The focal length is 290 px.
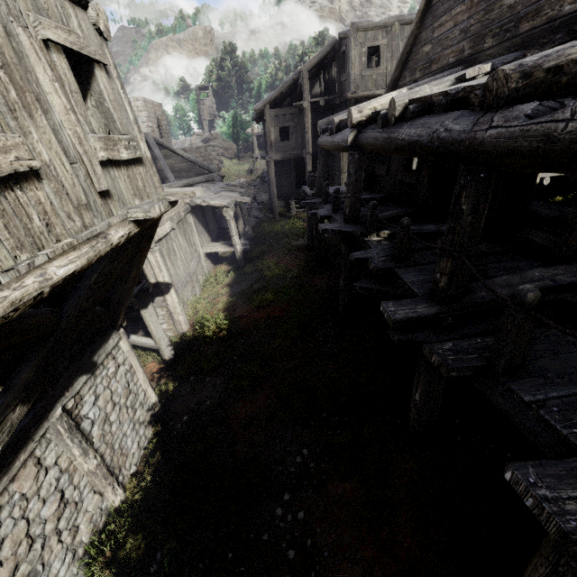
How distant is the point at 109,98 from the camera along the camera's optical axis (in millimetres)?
4180

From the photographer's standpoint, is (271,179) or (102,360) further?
(271,179)

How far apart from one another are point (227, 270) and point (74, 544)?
13.0 meters

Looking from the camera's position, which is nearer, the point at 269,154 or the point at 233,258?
the point at 233,258

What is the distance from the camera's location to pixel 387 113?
17.7 ft

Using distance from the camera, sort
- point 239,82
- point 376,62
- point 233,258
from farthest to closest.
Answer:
point 239,82, point 376,62, point 233,258

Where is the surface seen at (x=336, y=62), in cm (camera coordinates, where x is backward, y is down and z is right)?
(-1691, -1323, 283)

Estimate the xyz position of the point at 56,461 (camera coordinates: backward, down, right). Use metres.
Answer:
(-4.83, 2.89, -3.89)

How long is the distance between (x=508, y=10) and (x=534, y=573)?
8.29 m

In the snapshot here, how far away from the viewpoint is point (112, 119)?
427 centimetres

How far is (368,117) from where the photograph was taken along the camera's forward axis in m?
6.63

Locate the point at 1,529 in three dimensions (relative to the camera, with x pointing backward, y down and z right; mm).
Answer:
(-3865, 3231, -3847)

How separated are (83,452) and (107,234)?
4.32 metres

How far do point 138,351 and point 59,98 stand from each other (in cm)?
1003

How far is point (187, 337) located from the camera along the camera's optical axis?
11.3 m

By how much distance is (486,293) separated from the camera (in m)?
3.98

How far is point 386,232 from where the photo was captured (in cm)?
657

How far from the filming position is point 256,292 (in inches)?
523

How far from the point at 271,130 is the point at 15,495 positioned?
857 inches

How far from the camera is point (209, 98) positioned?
61156 millimetres

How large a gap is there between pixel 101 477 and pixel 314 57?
21.0 metres

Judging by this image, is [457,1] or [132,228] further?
[457,1]

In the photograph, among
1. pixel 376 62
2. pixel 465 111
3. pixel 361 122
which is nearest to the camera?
pixel 465 111
